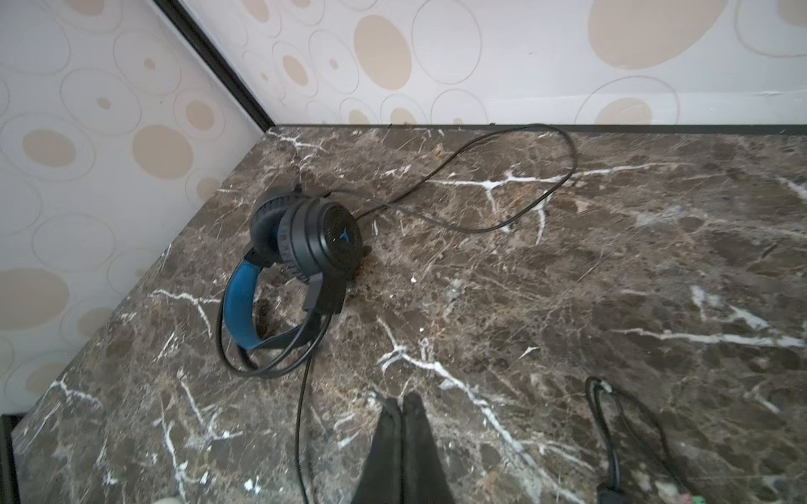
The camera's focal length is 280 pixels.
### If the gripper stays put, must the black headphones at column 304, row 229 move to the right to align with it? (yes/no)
yes

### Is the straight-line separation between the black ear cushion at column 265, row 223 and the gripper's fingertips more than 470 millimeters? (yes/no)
no

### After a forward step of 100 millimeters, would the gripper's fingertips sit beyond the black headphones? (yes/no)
no

